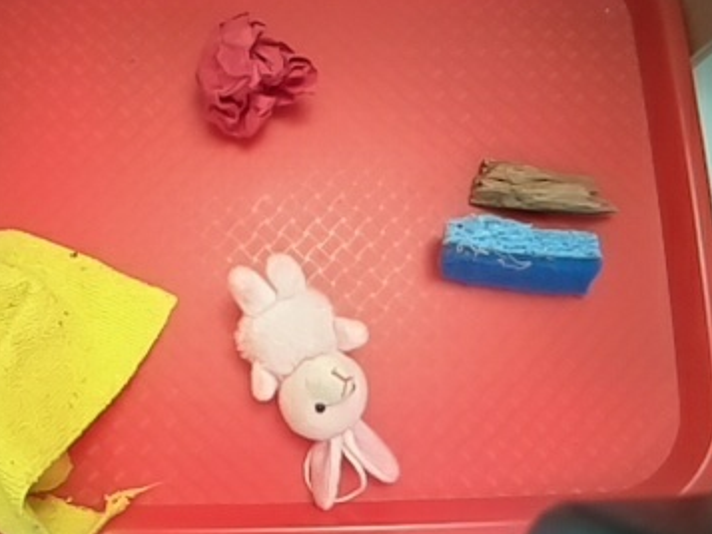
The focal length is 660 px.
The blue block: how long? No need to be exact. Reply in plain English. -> around 8 centimetres
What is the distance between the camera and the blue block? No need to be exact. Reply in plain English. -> I'd estimate 31 centimetres.
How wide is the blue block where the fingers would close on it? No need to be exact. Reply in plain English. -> Roughly 3 centimetres.
